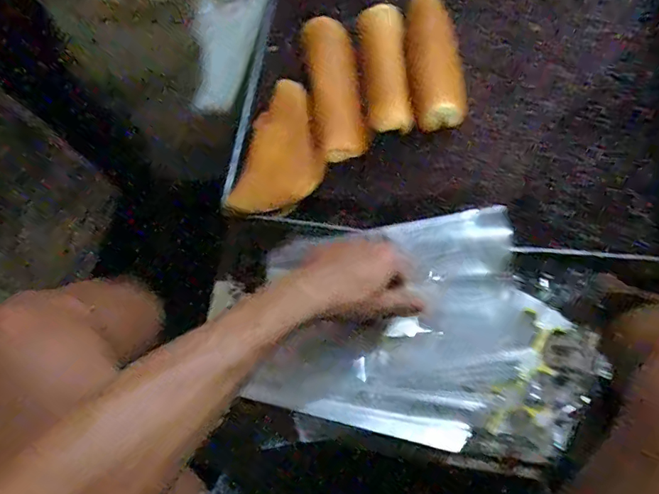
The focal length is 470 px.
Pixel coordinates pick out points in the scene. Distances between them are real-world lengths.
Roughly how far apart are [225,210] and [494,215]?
261 mm

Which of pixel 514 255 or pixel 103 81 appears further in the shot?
pixel 103 81

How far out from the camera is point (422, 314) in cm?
43.6

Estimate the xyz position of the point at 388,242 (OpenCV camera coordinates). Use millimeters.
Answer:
(55, -4, 435)

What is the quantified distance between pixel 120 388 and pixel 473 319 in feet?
1.00

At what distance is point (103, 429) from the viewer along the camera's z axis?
0.26 m

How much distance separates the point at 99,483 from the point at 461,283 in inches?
12.76

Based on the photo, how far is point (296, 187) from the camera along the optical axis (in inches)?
18.56

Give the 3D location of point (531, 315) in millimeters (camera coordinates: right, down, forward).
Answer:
(187, 63, 432)

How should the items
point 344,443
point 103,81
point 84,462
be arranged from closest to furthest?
1. point 84,462
2. point 344,443
3. point 103,81

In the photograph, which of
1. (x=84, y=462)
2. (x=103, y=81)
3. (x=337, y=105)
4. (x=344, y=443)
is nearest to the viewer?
(x=84, y=462)

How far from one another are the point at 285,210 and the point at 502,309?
23.0 cm

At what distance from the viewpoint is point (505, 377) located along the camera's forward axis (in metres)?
0.42

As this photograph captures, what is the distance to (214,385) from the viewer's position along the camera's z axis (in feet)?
0.99

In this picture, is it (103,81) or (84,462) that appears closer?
(84,462)

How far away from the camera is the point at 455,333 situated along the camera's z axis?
1.428ft

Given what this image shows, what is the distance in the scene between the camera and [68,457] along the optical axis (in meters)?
0.24

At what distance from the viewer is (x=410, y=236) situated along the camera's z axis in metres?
0.43

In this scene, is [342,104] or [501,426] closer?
[501,426]

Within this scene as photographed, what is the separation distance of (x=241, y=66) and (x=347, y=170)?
0.678 ft

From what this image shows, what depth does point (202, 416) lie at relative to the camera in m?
0.30

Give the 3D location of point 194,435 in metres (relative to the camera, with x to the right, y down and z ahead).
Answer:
(-0.085, 0.119, 0.295)

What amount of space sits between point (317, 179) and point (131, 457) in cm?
29.7
